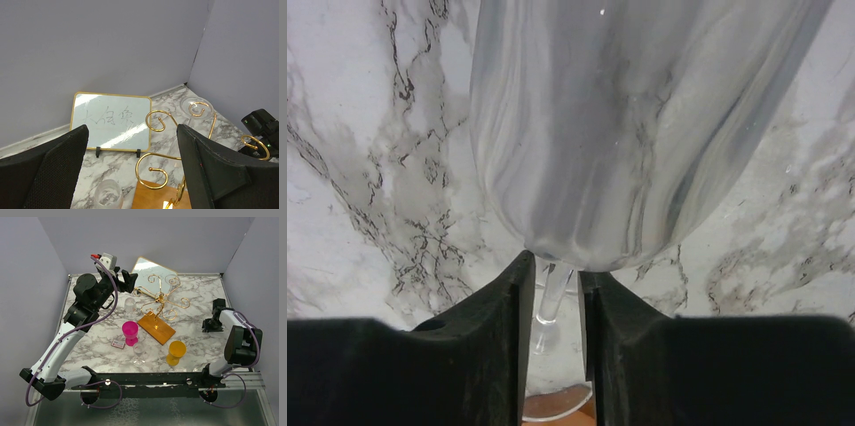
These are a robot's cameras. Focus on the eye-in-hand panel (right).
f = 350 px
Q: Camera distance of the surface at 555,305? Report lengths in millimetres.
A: 207 millimetres
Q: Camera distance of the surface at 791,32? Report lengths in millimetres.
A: 101 millimetres
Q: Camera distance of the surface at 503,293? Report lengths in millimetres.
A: 96 millimetres
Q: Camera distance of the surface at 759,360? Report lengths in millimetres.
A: 32 millimetres
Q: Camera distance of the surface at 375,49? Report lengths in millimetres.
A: 124 millimetres
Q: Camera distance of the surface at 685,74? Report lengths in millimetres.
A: 111 millimetres
